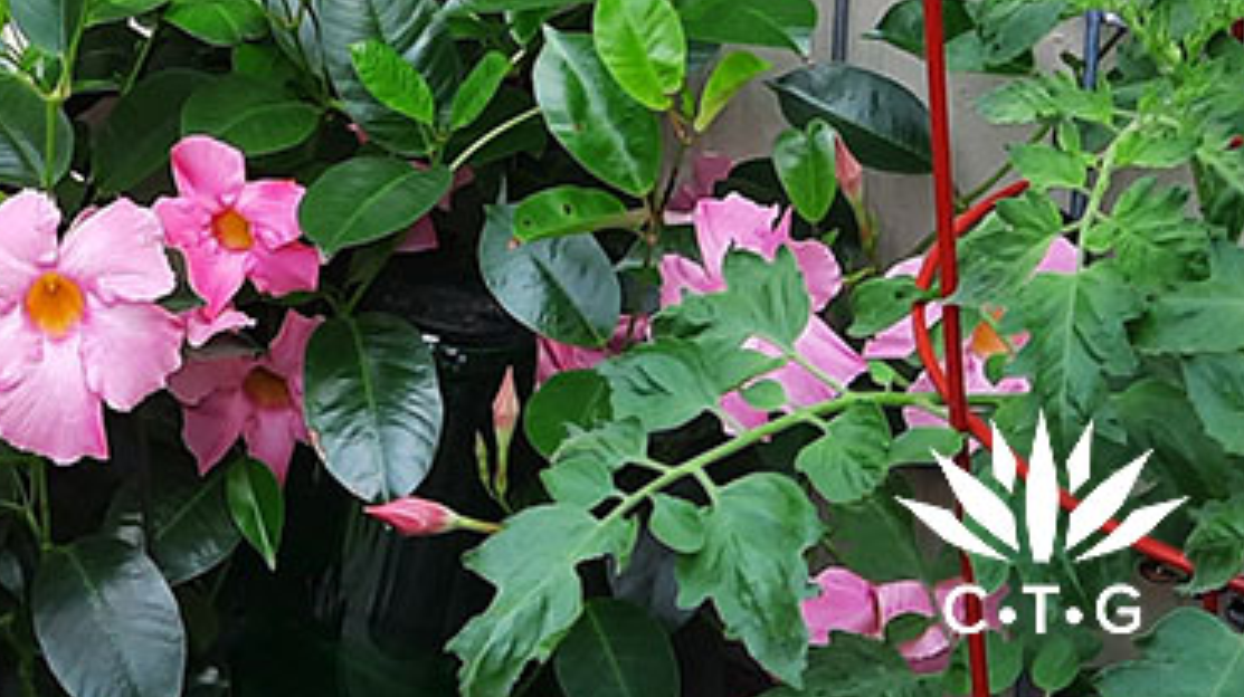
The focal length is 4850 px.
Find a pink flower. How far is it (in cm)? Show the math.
Position in the image: (65, 320)
Edge pixels: (38, 192), (85, 460)
Size in pixels = √((85 - 38)² + (460 - 192)²) = 272 px
Real size ≈ 9.2 cm
Depth = focal length × real size / size in pixels = 4850 × 9.2 / 272 = 164.0 cm
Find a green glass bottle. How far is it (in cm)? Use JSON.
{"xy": [363, 638], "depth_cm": 180.9}
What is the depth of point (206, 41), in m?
1.870
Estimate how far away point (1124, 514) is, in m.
1.476
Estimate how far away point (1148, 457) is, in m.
1.443
